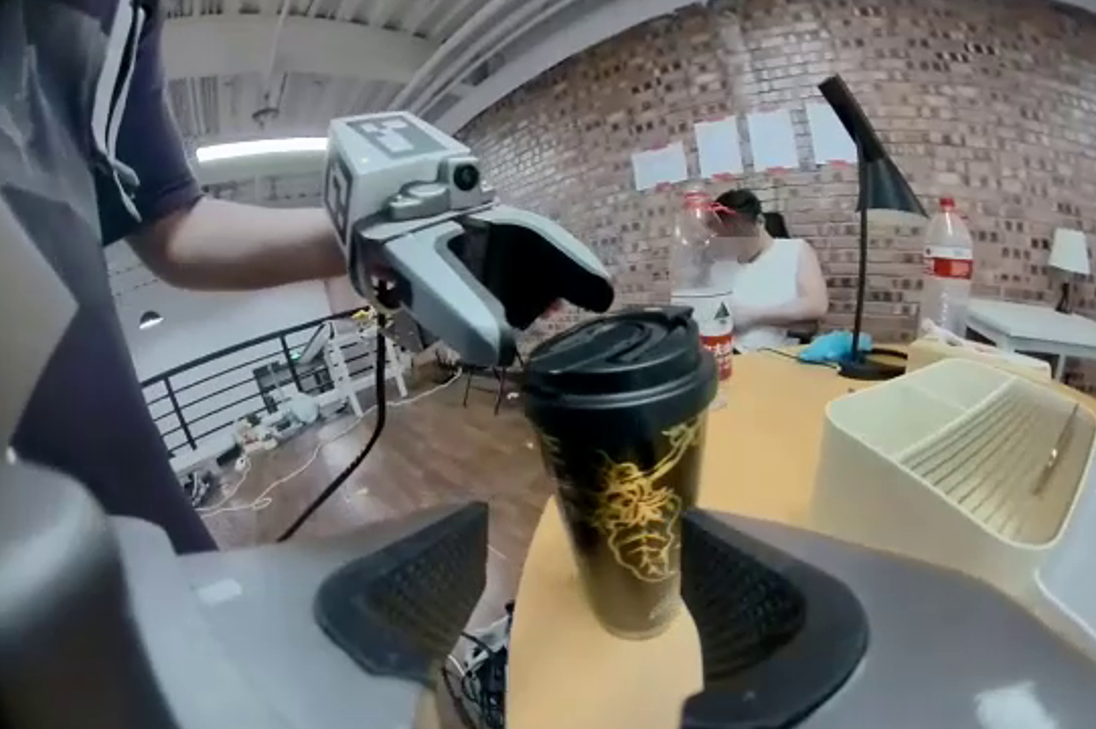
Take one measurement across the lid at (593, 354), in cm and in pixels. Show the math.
Actual size ≈ 6.4 cm
Endpoints: (529, 359), (699, 347)
Size in the image = √((699 - 529)² + (359 - 347)²) = 170 px
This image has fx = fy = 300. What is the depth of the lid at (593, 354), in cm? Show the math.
Depth = focal length × actual size / size in the image = 300 × 6.4 / 170 = 11.3 cm
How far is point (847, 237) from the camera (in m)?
1.04
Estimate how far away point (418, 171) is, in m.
0.16
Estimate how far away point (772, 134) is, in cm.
107.0
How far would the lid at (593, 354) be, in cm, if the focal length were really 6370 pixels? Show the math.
Depth = focal length × actual size / size in the image = 6370 × 6.4 / 170 = 239.8 cm
